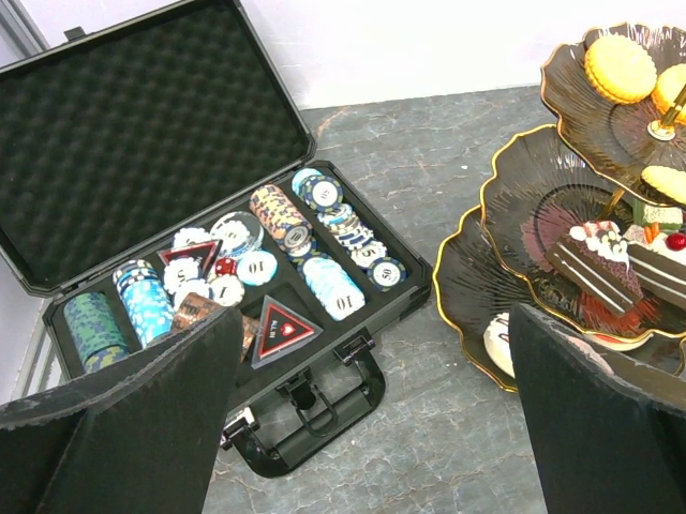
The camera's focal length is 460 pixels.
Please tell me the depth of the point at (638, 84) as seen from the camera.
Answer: 27.4 cm.
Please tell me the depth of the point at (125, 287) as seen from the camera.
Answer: 45.9 cm.
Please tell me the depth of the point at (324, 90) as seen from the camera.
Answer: 68.6 cm.
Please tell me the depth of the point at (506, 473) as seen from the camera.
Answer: 38.6 cm.
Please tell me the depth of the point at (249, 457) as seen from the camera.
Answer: 39.5 cm.
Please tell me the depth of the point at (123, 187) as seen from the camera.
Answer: 51.1 cm.
